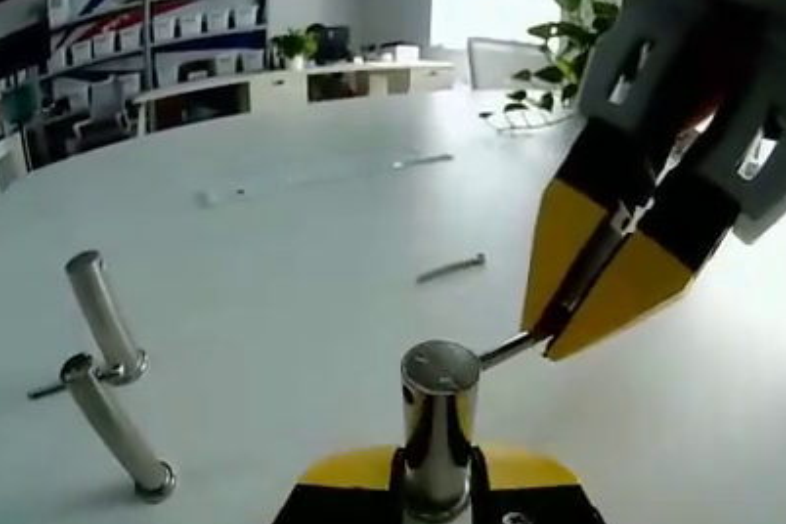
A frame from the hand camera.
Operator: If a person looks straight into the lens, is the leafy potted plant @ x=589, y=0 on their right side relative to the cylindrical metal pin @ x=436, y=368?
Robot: no
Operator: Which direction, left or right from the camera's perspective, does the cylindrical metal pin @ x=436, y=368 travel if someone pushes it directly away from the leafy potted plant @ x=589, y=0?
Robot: left
